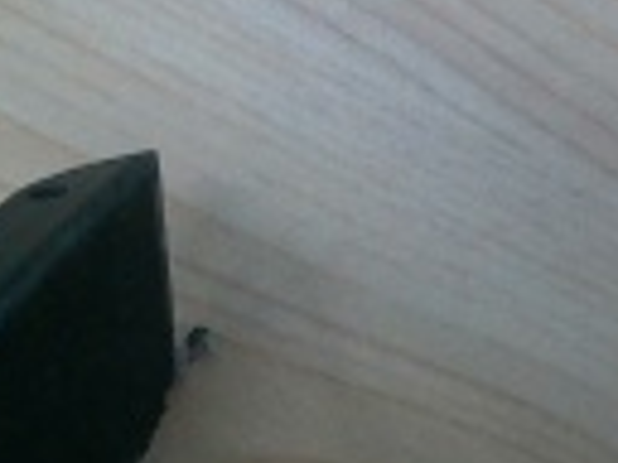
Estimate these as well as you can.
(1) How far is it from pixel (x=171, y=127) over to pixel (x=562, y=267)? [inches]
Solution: ~1.8 in
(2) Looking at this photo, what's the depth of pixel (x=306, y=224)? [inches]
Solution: ~4.5 in
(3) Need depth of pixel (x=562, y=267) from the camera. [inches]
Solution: ~4.2 in
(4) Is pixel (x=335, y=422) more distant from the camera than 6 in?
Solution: No
